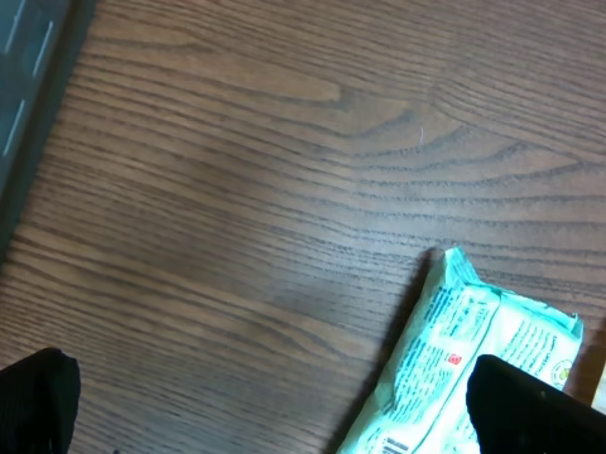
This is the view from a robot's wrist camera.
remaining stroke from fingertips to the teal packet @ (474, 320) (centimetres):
7.4
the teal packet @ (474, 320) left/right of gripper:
right
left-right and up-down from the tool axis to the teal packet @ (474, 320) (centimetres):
right: 9.2, down: 4.5
